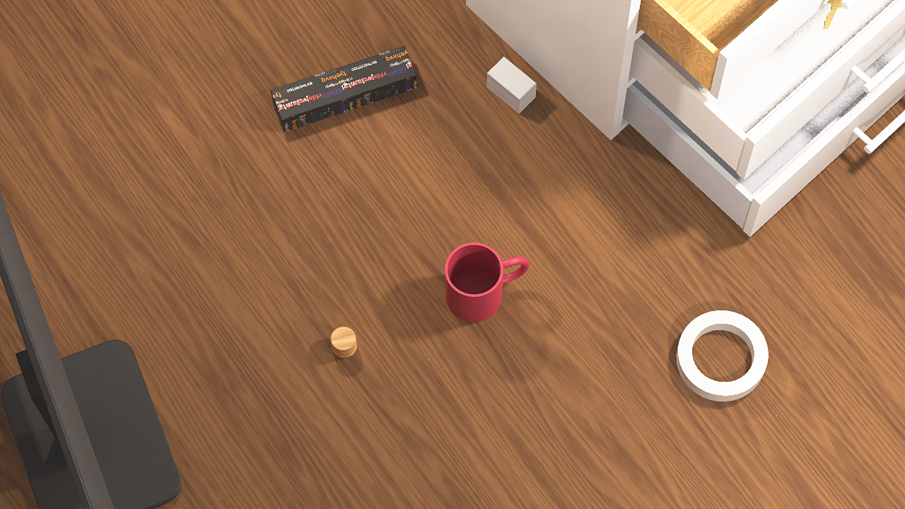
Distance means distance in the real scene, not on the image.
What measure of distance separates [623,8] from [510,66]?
33.2 centimetres

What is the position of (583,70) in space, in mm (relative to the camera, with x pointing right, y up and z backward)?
(162, 228, -2665)

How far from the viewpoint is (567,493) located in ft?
8.480

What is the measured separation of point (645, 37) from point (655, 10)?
7.82 inches

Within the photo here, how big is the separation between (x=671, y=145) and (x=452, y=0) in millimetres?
368

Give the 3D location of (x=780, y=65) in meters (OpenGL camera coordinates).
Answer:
(0.400, 0.231, -2.633)

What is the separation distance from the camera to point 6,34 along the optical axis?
110.95 inches

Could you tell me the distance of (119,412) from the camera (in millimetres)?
2616

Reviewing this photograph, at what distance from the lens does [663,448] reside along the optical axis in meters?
2.605

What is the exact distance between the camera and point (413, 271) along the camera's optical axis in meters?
2.692

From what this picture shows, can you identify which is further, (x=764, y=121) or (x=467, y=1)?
(x=467, y=1)

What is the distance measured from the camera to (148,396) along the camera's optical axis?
2.623m

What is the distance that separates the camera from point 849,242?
2703mm

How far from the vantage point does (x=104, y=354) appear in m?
2.643

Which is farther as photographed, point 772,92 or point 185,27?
point 185,27

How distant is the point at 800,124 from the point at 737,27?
6.14 inches
